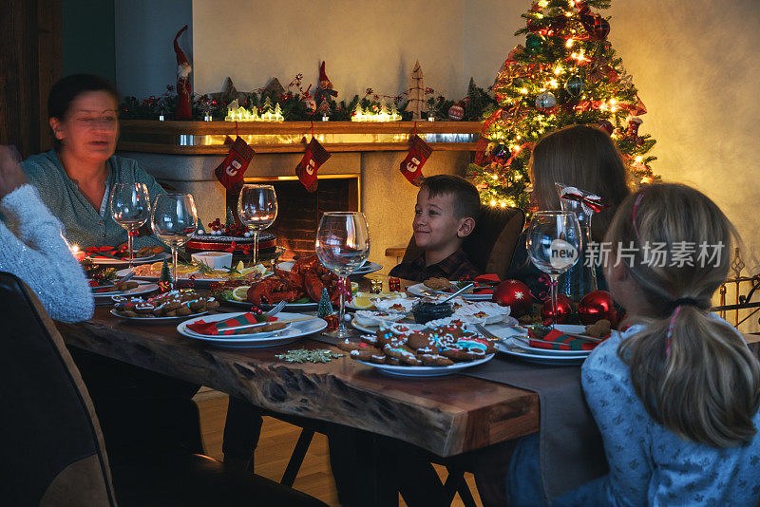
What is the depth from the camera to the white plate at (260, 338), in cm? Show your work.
Opposite edges: (176, 329), (323, 329)
Real span parallel to the image plane ≈ 23.4 cm
Apparent span = 323 - 176 = 147 px
Focal length ≈ 770 px
Depth = focal length * real span / apparent span = 770 * 23.4 / 147 = 122.6 cm
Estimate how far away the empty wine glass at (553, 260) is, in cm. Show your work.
Opposite edges: (553, 211), (553, 325)
Real span parallel to the image plane ≈ 19.3 cm
Apparent span = 325 - 211 = 114 px
Depth = focal length * real span / apparent span = 770 * 19.3 / 114 = 130.4 cm
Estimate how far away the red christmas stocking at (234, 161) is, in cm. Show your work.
Opposite edges: (243, 139), (224, 187)
Real span parallel to the image plane ≈ 25.8 cm
Apparent span = sqrt((243 - 224)^2 + (187 - 139)^2) = 52 px
Depth = focal length * real span / apparent span = 770 * 25.8 / 52 = 382.0 cm
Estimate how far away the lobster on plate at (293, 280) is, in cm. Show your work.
Opposite edges: (248, 290), (338, 285)
Real span parallel to the image plane ≈ 18.2 cm
Apparent span = sqrt((338 - 248)^2 + (290 - 285)^2) = 90 px
Depth = focal length * real span / apparent span = 770 * 18.2 / 90 = 155.7 cm
